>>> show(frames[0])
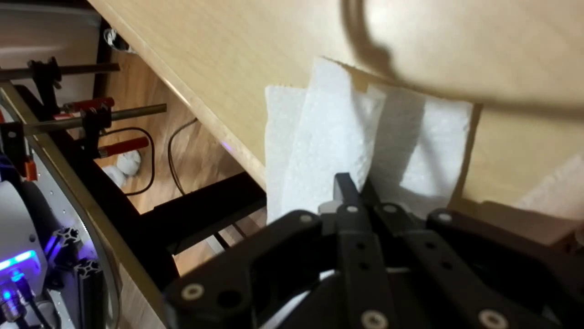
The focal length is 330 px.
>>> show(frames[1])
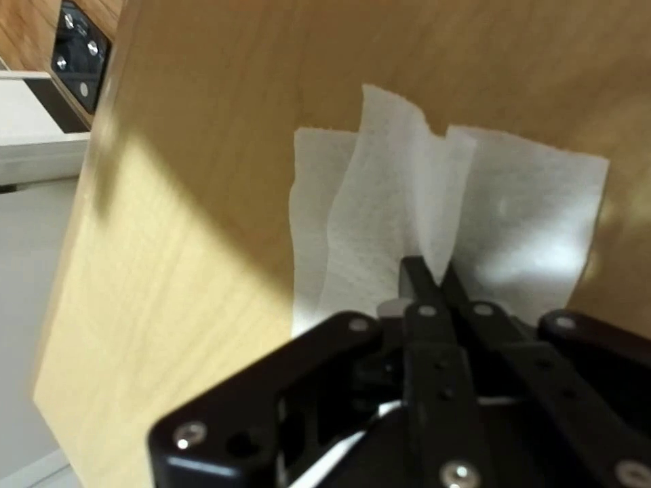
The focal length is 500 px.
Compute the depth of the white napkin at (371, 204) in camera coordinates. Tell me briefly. It's about 182 mm away.
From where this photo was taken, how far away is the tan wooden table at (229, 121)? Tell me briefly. Roughly 226 mm.
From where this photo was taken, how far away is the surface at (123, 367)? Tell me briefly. 344 mm.
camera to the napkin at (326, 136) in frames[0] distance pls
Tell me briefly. Maybe 171 mm.
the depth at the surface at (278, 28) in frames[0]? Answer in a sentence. The camera is 178 mm from the surface at (278, 28) in frames[0].
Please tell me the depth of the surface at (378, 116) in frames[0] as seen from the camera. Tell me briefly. Estimated at 152 mm.
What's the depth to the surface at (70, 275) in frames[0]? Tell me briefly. The surface at (70, 275) in frames[0] sits about 502 mm away.
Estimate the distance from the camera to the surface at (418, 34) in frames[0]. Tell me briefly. Looks like 138 mm.
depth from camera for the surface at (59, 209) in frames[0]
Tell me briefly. It's about 509 mm away.
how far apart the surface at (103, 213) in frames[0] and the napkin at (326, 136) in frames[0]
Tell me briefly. The distance is about 457 mm.
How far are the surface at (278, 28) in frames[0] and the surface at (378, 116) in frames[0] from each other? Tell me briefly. About 74 mm, straight-line.
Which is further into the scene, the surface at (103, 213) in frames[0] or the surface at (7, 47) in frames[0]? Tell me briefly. It's the surface at (7, 47) in frames[0].
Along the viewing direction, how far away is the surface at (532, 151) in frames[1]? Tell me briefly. It's about 147 mm away.
